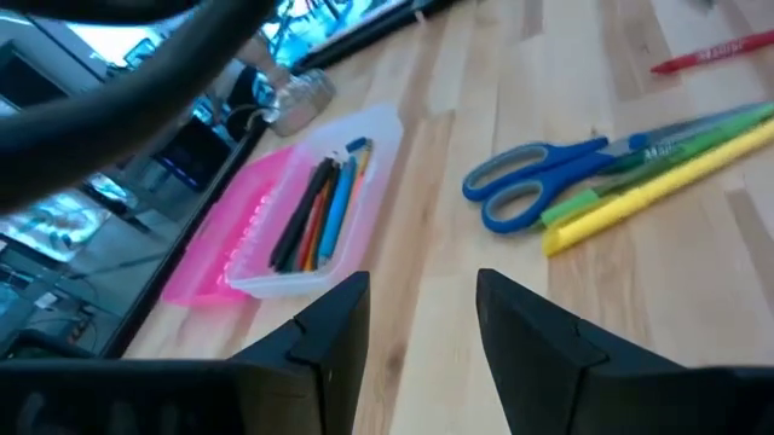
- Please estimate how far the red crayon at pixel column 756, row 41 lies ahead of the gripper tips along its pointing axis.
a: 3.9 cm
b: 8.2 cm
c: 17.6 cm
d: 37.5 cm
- c
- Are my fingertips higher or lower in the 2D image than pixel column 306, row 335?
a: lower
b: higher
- b
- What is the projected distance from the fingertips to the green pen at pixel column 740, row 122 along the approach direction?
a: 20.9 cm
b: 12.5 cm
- b
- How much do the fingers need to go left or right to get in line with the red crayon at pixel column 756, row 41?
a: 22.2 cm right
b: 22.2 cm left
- a
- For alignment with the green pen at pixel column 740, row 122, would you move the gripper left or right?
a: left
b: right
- b
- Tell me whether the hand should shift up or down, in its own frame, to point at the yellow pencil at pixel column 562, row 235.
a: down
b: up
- a
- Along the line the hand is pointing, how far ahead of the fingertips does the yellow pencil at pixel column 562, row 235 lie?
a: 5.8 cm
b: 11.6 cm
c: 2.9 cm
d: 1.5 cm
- b
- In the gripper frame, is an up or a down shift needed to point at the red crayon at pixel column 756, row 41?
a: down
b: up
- b
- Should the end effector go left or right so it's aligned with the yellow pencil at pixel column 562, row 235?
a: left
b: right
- b
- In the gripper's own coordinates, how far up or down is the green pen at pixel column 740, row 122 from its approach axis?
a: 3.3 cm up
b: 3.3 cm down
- a
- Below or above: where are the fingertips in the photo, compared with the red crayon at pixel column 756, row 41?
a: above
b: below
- b
